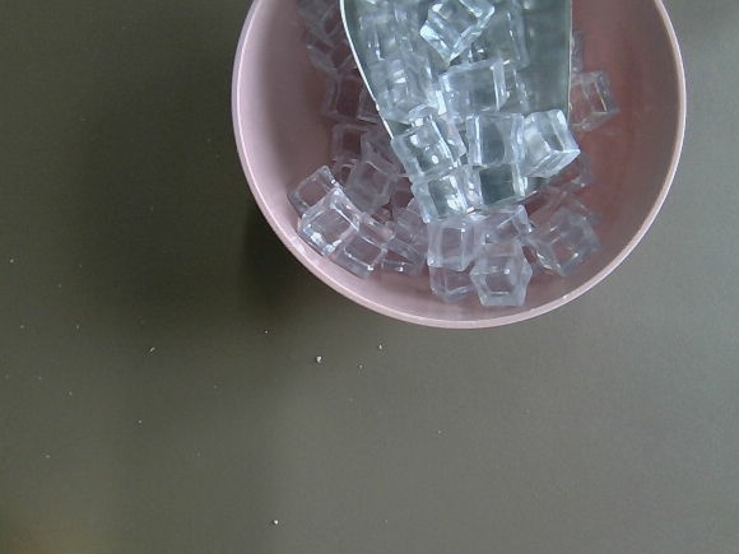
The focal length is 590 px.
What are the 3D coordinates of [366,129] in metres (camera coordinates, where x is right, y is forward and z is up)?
(-0.002, 0.319, 0.080)

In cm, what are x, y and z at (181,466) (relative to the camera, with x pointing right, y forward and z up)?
(-11.2, 34.8, -11.3)

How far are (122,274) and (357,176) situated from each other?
157 mm

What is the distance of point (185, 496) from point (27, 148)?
0.748 ft

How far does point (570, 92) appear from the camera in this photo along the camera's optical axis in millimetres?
270

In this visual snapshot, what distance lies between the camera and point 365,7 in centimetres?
26.1

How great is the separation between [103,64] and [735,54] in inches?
15.17

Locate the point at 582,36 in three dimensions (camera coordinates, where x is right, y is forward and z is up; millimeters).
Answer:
(110, 307, 124)

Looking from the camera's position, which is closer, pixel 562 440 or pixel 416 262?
pixel 416 262

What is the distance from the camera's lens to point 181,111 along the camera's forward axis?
352mm

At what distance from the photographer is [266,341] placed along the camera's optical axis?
352 millimetres

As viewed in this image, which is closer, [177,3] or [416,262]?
[416,262]

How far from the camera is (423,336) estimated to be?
356 mm

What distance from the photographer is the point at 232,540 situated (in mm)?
349

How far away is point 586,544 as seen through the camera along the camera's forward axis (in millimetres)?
358

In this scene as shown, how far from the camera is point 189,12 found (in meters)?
0.354

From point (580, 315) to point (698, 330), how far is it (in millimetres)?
74

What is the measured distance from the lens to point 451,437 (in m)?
0.356

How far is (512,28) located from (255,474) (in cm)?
27.8

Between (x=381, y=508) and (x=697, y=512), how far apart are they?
194 millimetres

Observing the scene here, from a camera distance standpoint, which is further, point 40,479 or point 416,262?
point 40,479
